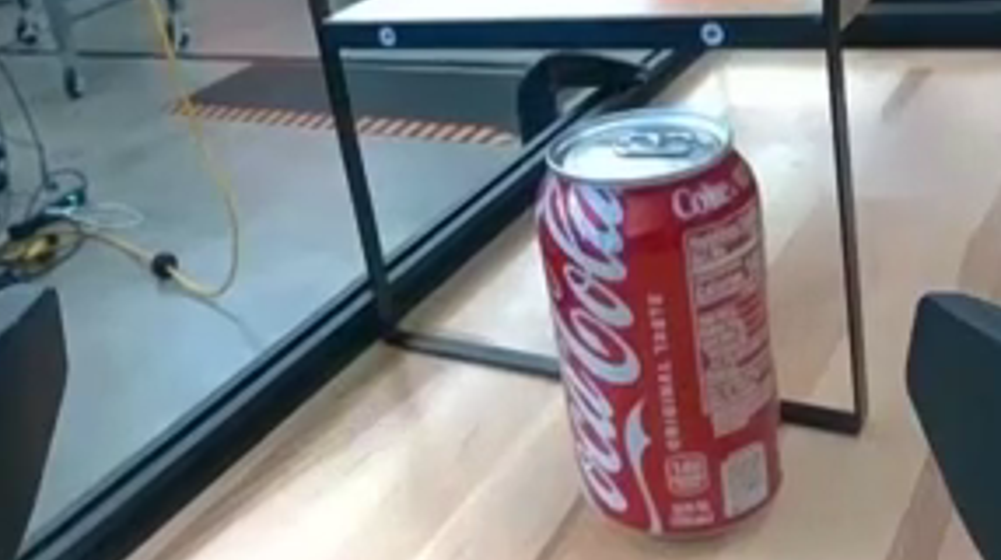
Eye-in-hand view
**Give me a length estimate for the red Coca-Cola can at x=666, y=327. (in cm) Just the number.**
13.0

**gripper aperture needed for the red Coca-Cola can at x=666, y=327 in cm? Just the number.**
6.2

**What's the distance from my viewpoint to the red Coca-Cola can at x=666, y=327 in cm? Just the number.**
31.6

